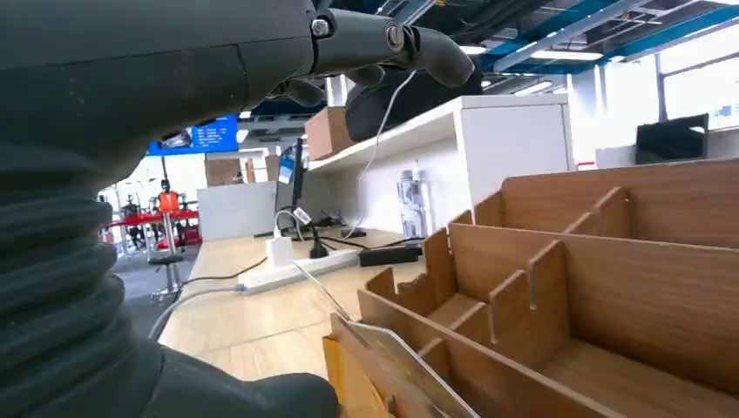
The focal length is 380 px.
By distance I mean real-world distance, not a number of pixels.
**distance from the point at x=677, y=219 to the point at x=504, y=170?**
340 mm

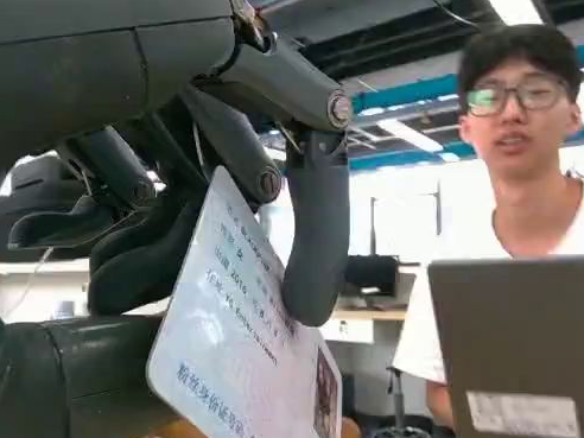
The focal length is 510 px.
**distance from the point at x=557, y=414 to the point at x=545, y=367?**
34 mm

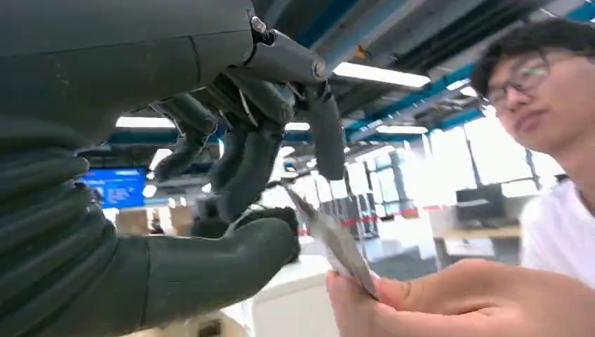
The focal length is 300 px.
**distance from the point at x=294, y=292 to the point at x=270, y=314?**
44 mm

